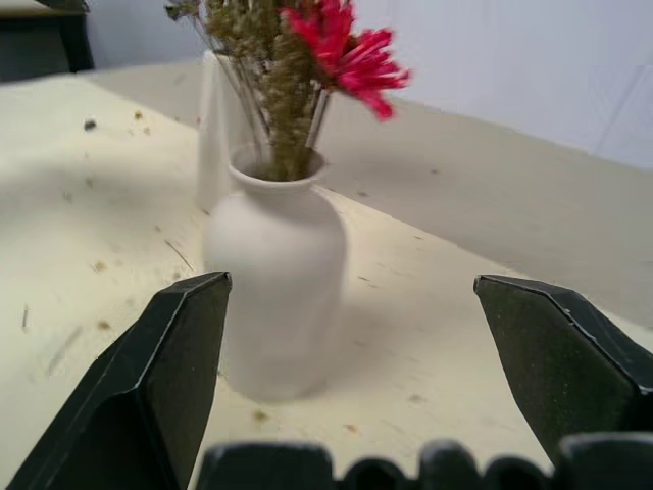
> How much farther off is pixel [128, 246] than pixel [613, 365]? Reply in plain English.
Just about 28.6 centimetres.
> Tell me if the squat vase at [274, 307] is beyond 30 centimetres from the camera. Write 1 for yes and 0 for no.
0
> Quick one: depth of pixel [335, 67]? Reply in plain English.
14.3 centimetres from the camera.
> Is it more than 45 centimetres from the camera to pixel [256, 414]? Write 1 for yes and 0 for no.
0
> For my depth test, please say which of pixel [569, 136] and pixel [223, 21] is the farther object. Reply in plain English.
Pixel [569, 136] is further.
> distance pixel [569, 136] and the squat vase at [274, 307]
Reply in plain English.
approx 62.7 centimetres
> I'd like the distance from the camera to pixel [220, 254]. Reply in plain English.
Maybe 19.3 centimetres.
